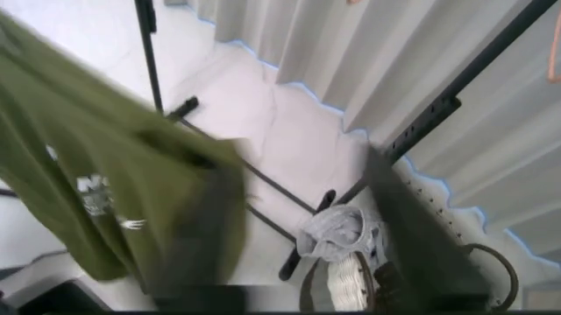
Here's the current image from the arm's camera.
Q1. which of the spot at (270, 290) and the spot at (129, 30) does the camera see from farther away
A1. Between the spot at (129, 30) and the spot at (270, 290), the one that lies farther from the camera is the spot at (129, 30).

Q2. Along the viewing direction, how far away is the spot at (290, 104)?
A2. The spot at (290, 104) sits 1.403 meters from the camera.

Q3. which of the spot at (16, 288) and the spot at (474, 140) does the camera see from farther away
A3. Comparing how far the spot at (16, 288) and the spot at (474, 140) are from the camera, the farther is the spot at (474, 140).

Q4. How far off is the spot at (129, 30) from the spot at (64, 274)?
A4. Taking depth into account, the spot at (64, 274) and the spot at (129, 30) are 1.220 meters apart.

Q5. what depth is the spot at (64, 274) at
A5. Seen from the camera, the spot at (64, 274) lies at a depth of 0.619 meters.

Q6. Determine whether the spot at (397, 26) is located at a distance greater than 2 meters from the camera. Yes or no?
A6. No

